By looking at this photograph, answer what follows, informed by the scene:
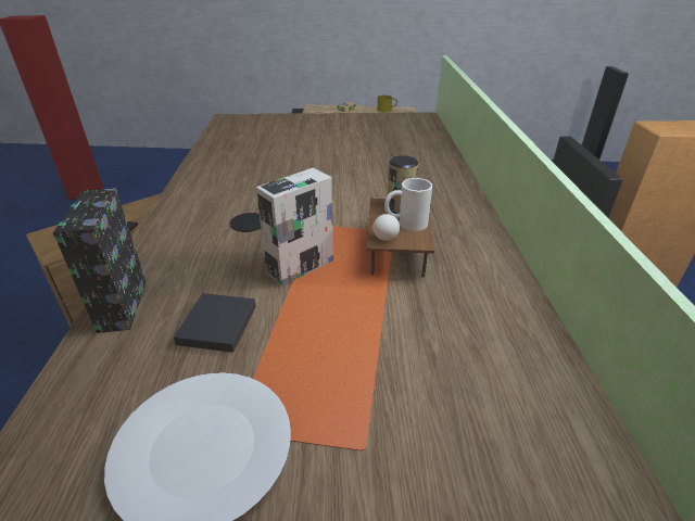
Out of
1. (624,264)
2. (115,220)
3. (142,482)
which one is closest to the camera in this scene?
(142,482)

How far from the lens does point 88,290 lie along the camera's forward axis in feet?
2.676

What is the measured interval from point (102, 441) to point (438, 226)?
34.49 inches

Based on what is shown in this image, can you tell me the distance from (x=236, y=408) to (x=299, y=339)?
0.181m

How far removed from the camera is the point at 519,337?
867mm

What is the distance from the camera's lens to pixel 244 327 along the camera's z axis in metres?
0.880

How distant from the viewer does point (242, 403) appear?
731 millimetres

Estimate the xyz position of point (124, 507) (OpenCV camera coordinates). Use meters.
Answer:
(-0.289, 0.319, 0.589)

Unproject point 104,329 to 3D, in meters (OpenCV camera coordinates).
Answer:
(-0.464, 0.132, 0.871)

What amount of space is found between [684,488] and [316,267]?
732 millimetres

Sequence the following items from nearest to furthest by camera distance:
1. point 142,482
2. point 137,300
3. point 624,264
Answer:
point 142,482
point 624,264
point 137,300

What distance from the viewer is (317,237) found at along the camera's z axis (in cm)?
99.6

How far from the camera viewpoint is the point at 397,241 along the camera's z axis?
97.9 centimetres

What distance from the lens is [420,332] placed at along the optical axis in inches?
34.50

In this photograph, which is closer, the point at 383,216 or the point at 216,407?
the point at 216,407

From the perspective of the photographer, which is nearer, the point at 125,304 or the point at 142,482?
the point at 142,482

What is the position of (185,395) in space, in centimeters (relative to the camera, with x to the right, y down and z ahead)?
(-26.3, 21.9, 73.8)

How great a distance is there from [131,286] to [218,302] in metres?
0.176

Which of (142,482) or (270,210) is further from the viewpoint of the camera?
(270,210)

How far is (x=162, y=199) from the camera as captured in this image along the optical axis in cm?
132.6

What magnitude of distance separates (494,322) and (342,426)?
37.9 centimetres

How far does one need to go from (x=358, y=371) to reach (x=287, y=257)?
299mm

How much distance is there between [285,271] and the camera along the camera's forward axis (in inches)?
38.41
